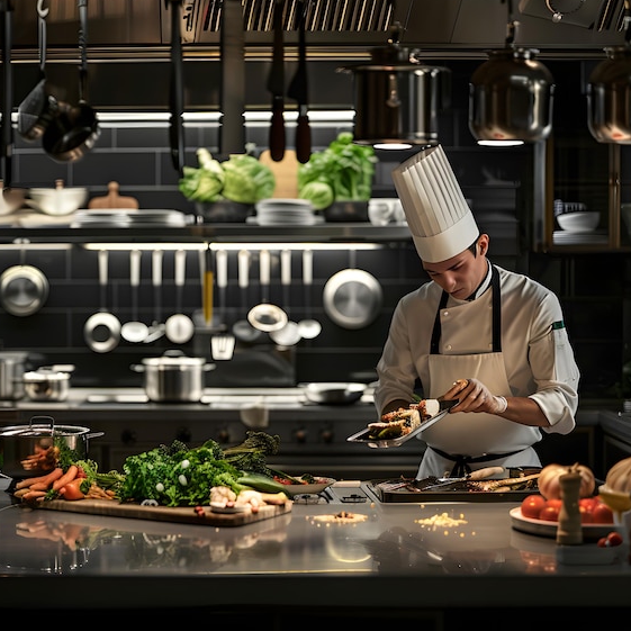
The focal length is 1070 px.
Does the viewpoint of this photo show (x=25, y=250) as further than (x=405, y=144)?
Yes

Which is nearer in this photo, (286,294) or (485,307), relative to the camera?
(485,307)

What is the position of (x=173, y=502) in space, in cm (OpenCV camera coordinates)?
(-37, 49, 283)

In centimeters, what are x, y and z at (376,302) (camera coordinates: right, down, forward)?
(32, -7, 562)

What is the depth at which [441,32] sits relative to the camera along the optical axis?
4.05 meters

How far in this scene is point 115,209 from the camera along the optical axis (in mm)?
5278

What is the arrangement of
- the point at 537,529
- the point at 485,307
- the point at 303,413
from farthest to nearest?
the point at 303,413, the point at 485,307, the point at 537,529

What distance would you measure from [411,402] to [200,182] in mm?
1887

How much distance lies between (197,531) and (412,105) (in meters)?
1.18

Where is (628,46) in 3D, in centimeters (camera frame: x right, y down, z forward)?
(75, -64, 256)

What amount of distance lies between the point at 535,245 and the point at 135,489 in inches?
115

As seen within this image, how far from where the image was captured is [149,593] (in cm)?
224

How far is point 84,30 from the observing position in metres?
2.96

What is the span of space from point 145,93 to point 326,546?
312cm

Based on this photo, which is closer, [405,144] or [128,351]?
[405,144]

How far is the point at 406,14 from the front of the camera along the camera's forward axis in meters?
4.02

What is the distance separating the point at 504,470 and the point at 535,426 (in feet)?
1.56

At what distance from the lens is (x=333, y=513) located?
2.88m

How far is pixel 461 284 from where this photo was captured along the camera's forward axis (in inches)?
148

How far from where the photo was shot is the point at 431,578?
224 cm

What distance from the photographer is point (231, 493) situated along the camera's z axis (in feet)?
9.18

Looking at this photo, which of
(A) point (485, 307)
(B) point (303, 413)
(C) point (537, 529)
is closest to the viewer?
(C) point (537, 529)

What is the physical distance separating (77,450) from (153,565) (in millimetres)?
849
